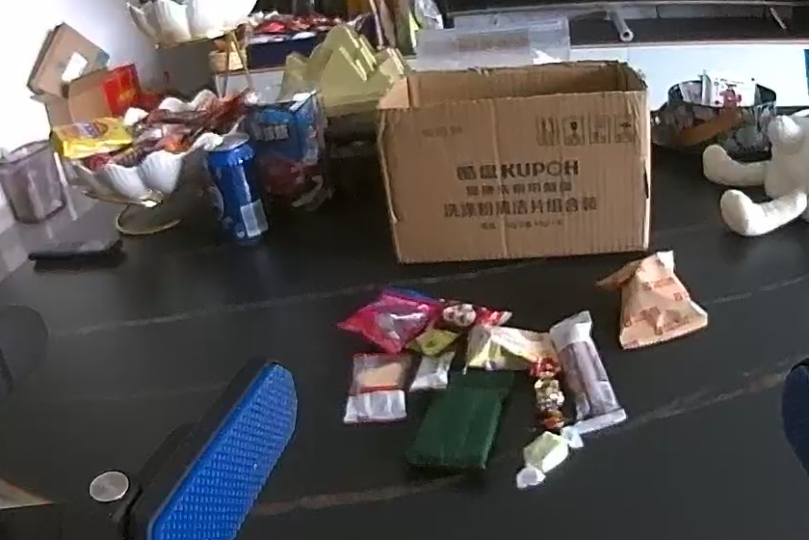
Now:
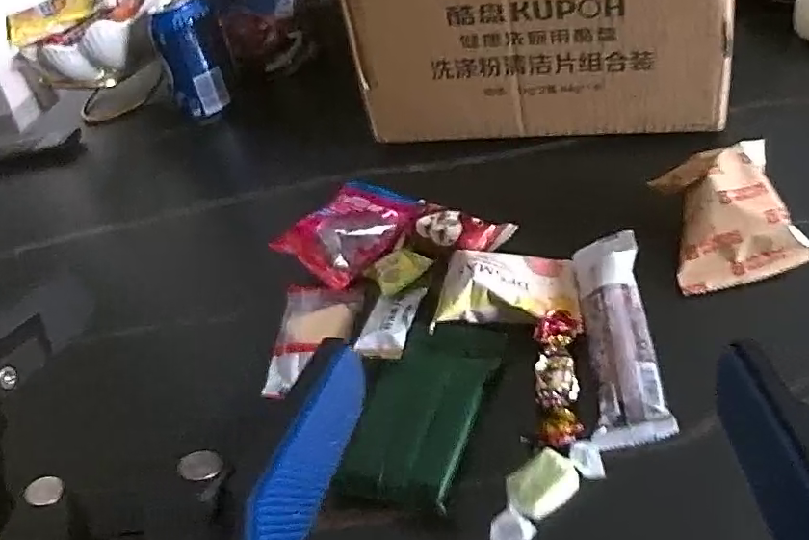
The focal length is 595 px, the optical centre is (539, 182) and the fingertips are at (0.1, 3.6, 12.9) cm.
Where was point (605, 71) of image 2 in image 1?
[564, 211]
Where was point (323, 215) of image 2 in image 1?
[376, 306]
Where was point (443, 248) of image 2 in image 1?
[463, 326]
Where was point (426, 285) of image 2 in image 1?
[454, 349]
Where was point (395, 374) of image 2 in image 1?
[442, 399]
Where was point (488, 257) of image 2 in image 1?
[497, 329]
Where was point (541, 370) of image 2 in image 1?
[538, 388]
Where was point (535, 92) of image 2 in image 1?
[516, 226]
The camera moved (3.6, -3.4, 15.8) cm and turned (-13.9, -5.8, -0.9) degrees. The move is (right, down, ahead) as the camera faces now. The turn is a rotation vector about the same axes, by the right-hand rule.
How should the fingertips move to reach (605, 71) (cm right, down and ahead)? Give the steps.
Match in image 1: (564, 211)
Lens distortion: small
Corrected for the turn = (564, 211) rotated by (13.9, 5.8, 0.9) degrees = (627, 66)
Shift in x = 627 − 605 = 22 px
Pixels from centre = 627 − 539 = 88 px
Depth = (focal length × move right − pixels from centre × move ahead) / shift = (595 × 3.6 − 88 × 15.8) / 22 = (2142 − 1390.4) / 22 = 751.6 / 22 = 34.2 cm
Right of the camera = (x − centre x) × depth / focal length = (605 − 539) × 34.2 / 595 = 3.8 cm
Down from the camera = (y − centre y) × depth / focal length = (71 − 182) × 34.2 / 595 = -6.4 cm
Offset = (right, down, depth) − fingertips = (3.8, -6.4, 34.2) − (0.1, 3.6, 12.9) = (3.7, -10.0, 21.3) cm
Between the fingers? no
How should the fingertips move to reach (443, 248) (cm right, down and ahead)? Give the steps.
Match in image 1: (463, 326)
Lens distortion: small
Corrected for the turn = (463, 326) rotated by (13.9, 5.8, 0.9) degrees = (524, 178)
Shift in x = 524 − 443 = 81 px
Pixels from centre = 524 − 539 = -15 px
Depth = (focal length × move right − pixels from centre × move ahead) / shift = (595 × 3.6 − (-15) × 15.8) / 81 = (2142 − (-237)) / 81 = 2379 / 81 = 29.4 cm
Right of the camera = (x − centre x) × depth / focal length = (443 − 539) × 29.4 / 595 = -4.7 cm
Down from the camera = (y − centre y) × depth / focal length = (248 − 182) × 29.4 / 595 = 3.3 cm
Offset = (right, down, depth) − fingertips = (-4.7, 3.3, 29.4) − (0.1, 3.6, 12.9) = (-4.8, -0.3, 16.5) cm
Between the fingers? no
